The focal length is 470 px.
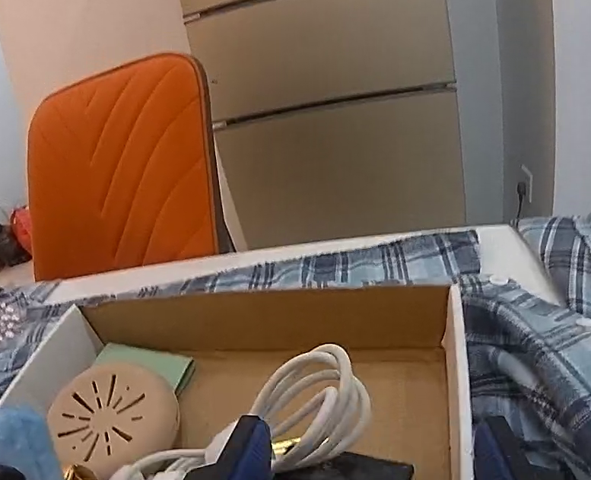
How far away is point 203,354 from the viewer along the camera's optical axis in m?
0.27

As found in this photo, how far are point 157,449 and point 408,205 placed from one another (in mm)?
891

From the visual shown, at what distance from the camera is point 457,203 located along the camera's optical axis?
1.00 metres

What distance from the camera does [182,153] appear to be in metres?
0.41

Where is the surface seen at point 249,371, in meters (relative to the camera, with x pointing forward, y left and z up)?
(0.251, 0.026, -0.072)

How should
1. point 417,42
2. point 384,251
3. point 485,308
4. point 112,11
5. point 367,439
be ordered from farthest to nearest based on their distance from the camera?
point 112,11, point 417,42, point 384,251, point 485,308, point 367,439

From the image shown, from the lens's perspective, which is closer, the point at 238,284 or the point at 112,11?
the point at 238,284

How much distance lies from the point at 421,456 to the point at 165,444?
120mm

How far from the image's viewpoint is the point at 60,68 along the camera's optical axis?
1.44 m

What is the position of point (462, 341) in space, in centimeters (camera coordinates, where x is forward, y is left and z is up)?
(17.8, -6.7, -4.1)

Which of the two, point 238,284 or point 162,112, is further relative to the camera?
point 162,112

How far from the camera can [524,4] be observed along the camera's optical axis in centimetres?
99.1

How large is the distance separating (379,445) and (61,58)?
1.69 meters

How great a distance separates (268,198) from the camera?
104.9 centimetres

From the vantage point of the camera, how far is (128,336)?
0.29 metres

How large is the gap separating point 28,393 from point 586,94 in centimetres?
114.1

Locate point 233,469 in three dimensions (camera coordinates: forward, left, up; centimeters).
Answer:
(9.0, 1.5, -4.8)

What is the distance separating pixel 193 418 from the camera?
23.0 cm

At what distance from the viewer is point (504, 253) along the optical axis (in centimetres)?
30.9

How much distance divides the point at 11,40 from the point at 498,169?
183.6 centimetres

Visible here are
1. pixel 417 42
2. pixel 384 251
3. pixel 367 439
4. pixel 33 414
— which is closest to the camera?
pixel 33 414

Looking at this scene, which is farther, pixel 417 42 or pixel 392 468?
pixel 417 42

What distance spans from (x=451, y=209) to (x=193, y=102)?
74.9 cm
